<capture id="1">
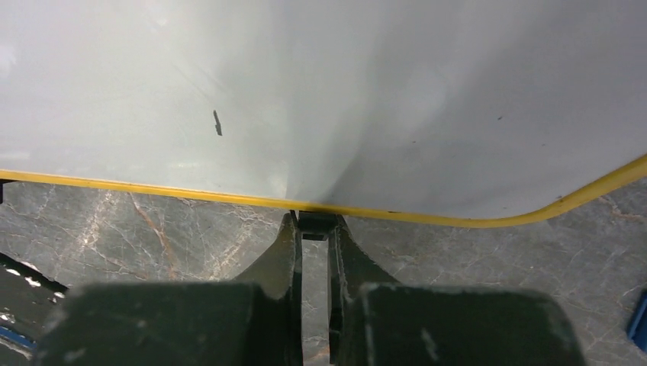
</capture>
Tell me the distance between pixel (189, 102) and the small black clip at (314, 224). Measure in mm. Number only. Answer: 77
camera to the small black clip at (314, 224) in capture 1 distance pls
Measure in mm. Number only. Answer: 145
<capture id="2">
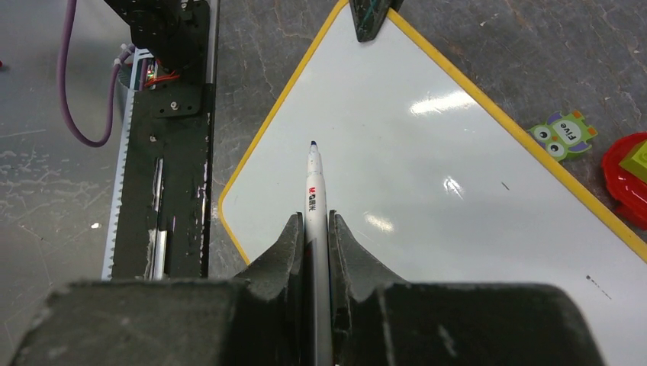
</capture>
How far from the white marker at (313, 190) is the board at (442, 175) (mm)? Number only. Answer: 99
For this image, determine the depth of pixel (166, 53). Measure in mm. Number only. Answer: 425
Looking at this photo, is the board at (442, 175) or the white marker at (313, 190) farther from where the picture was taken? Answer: board
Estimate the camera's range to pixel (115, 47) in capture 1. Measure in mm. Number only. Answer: 133
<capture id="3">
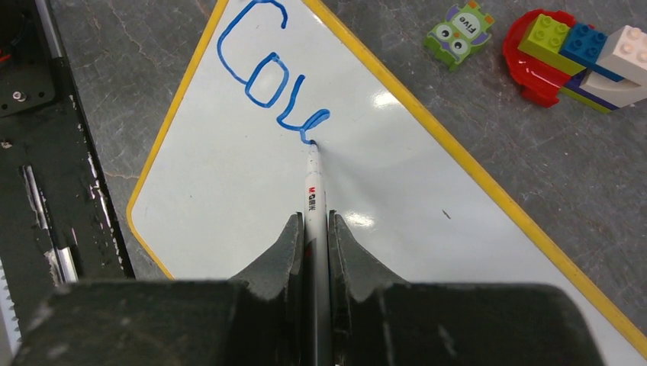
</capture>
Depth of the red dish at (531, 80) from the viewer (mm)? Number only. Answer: 347
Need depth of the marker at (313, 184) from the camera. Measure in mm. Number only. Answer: 158
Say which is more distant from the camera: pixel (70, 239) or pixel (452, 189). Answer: pixel (70, 239)
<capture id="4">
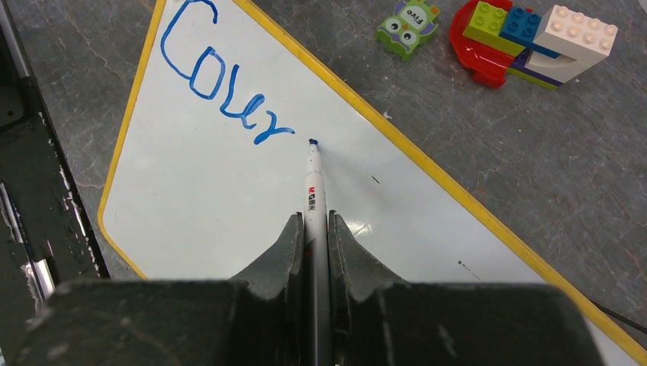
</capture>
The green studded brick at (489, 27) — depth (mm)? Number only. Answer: 344
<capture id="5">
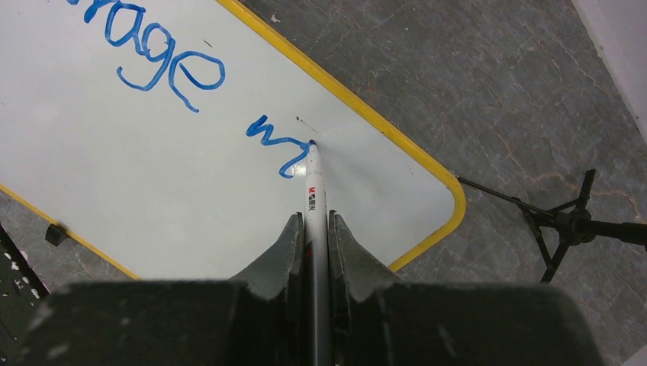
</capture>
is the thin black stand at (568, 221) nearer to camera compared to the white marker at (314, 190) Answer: Nope.
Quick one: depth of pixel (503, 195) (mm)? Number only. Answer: 370
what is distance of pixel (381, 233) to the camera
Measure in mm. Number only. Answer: 206
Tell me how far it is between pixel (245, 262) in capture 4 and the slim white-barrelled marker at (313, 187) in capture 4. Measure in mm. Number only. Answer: 121
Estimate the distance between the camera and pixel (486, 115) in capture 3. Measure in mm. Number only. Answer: 364
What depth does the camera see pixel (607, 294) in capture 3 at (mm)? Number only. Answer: 344
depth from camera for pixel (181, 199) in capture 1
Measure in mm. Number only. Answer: 165
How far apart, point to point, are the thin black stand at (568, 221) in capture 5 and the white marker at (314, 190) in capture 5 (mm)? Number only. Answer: 323
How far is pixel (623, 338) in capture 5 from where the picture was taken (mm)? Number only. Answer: 434
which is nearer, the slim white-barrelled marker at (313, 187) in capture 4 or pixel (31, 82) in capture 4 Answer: slim white-barrelled marker at (313, 187) in capture 4
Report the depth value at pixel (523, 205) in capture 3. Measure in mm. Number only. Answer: 353
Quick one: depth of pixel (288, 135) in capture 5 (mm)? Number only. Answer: 192
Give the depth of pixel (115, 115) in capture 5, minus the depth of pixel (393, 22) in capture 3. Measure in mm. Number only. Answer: -155
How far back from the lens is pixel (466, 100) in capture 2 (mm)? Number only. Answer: 199
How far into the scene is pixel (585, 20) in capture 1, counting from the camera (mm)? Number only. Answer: 119
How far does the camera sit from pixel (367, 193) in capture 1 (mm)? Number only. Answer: 155
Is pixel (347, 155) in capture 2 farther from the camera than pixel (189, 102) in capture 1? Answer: Yep.
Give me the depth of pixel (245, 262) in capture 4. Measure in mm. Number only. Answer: 248
